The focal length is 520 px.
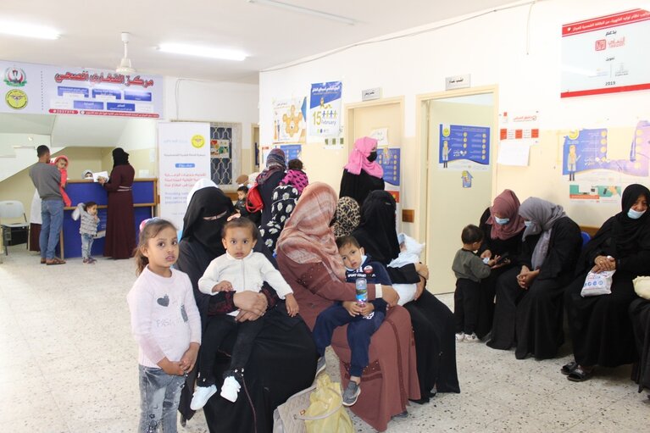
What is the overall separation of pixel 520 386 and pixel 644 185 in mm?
1658

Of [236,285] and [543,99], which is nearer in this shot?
[236,285]

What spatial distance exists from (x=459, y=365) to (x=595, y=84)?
2.36 metres

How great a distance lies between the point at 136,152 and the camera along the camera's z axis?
10250 millimetres

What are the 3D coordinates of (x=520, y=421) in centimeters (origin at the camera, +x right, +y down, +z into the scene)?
(107, 112, 284)

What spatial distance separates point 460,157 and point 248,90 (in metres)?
5.00

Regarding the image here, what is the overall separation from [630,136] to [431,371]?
2.31 m

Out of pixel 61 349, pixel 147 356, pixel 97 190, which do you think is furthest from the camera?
pixel 97 190

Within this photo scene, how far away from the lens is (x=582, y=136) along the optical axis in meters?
4.07

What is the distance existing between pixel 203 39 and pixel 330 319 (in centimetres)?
453

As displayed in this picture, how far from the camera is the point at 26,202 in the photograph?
1020cm

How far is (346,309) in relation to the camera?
272 cm

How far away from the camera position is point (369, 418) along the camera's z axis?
2758 millimetres

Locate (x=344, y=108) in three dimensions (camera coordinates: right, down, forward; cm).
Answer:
(24, -133, 642)

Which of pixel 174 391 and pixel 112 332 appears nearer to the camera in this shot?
pixel 174 391

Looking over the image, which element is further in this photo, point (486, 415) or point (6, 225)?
point (6, 225)

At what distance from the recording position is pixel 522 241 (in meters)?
4.21

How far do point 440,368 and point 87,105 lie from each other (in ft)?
23.2

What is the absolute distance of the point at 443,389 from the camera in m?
3.16

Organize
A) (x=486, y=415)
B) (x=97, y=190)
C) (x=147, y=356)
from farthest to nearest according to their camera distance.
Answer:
(x=97, y=190) > (x=486, y=415) > (x=147, y=356)

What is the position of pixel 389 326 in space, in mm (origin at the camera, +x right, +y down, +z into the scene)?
(340, 582, 2756)

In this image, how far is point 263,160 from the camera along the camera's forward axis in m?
8.09

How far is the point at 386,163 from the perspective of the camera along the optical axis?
231 inches
